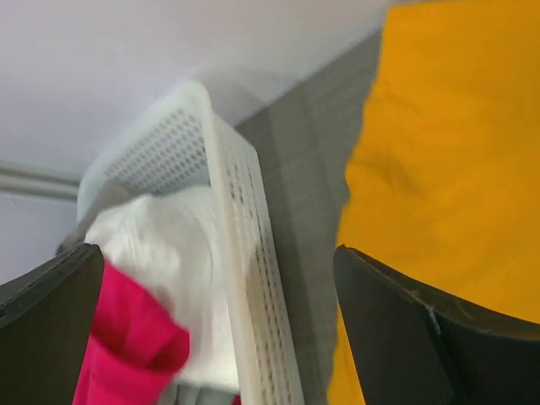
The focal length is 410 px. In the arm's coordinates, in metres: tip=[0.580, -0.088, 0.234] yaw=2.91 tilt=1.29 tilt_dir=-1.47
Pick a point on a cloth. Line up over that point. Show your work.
Cloth: pixel (451, 207)
Spot straight below the gripper: (438, 281)
Gap right in the image ~ 0.018 m
Gap up in the image ~ 0.050 m
Image right, in the arm's axes = (cos(yaw), sin(yaw)) = (cos(2.91), sin(2.91)) = (-0.973, 0.230)
Image up, in the arm's axes = (-sin(yaw), cos(yaw)) = (-0.230, -0.973)
Move = gap right * image right + gap up * image up = 0.018 * (-0.973, 0.230) + 0.050 * (-0.230, -0.973) = (-0.029, -0.045) m
Target = tip + move = (0.580, -0.088) + (-0.029, -0.045) = (0.551, -0.133) m
Length of the move = sqrt((-0.029)**2 + (-0.045)**2) = 0.054 m
Lined up to begin with (within 0.02 m)? 0.054 >= 0.02, so no
